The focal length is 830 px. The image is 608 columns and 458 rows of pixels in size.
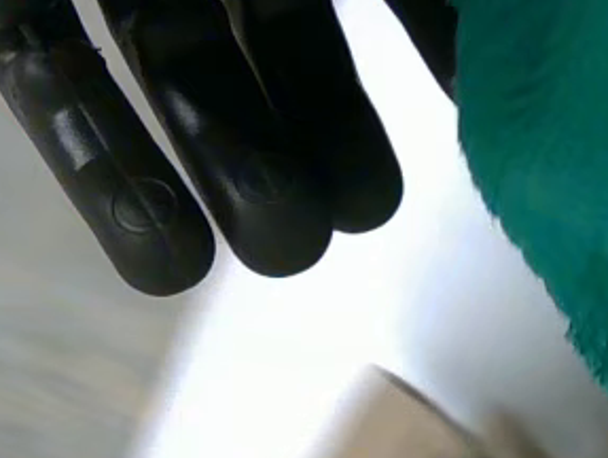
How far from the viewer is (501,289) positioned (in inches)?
11.46

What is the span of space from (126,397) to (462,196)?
0.33 meters

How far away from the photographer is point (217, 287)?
50.8 cm

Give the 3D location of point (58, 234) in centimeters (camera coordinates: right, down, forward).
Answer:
(-15.0, 0.4, 52.5)

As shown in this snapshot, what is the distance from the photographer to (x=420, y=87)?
1.281 feet

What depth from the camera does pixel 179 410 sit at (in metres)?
0.50

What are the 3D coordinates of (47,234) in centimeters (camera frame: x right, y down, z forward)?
(-15.5, 0.4, 52.2)

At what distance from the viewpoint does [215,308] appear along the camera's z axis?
1.642 feet

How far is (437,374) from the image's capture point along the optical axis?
0.996 feet

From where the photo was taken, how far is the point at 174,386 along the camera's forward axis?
1.697ft

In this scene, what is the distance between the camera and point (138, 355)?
56.7 cm

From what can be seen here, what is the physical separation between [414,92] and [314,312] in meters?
0.11

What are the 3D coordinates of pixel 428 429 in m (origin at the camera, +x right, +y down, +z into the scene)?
(0.036, 0.057, 0.233)

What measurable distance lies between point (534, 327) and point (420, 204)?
9.7 centimetres

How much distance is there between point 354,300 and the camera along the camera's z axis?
1.215 feet
